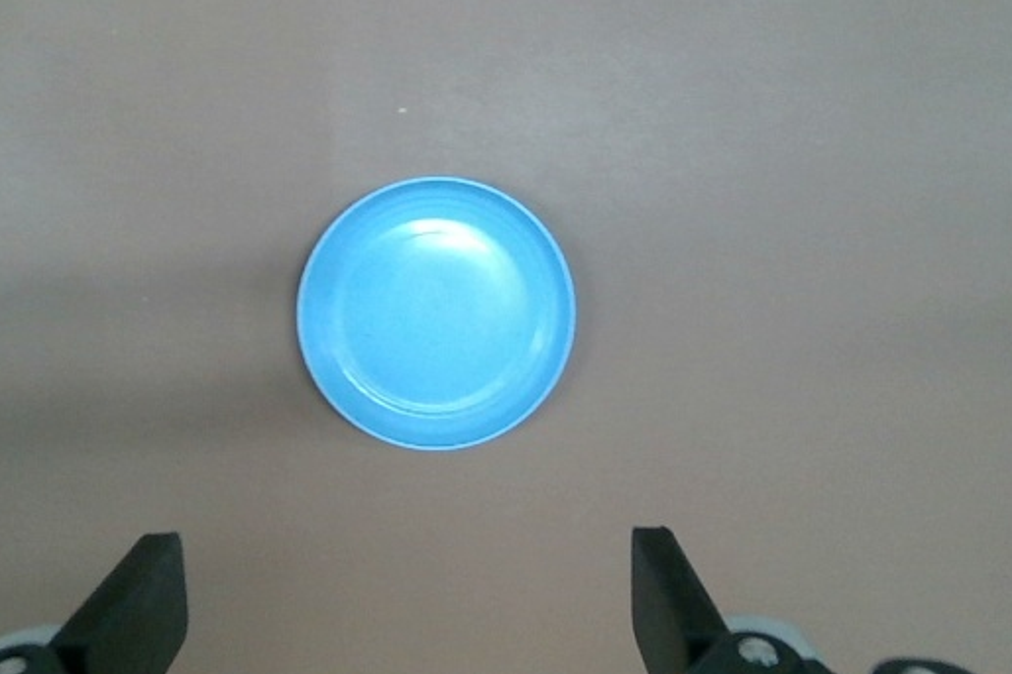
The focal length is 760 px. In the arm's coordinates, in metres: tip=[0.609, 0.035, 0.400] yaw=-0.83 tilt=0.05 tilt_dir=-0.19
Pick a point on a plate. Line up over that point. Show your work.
Plate: at (435, 297)
Where the gripper would land: (416, 303)
Gap right in the image ≈ 0.014 m
Gap up in the image ≈ 0.003 m
Image right, in the arm's axes = (cos(yaw), sin(yaw)) = (cos(-0.83), sin(-0.83)) = (0.675, -0.738)
Image up, in the arm's axes = (-sin(yaw), cos(yaw)) = (0.738, 0.675)
Move = gap right * image right + gap up * image up = 0.014 * (0.675, -0.738) + 0.003 * (0.738, 0.675) = (0.012, -0.008) m
Goal = tip + move = (0.609, 0.035) + (0.012, -0.008) = (0.621, 0.027) m
Length of the move = sqrt(0.012^2 + (-0.008)^2) = 0.014 m
Lined up to begin with (within 0.02 m)? 0.014 < 0.02, so yes
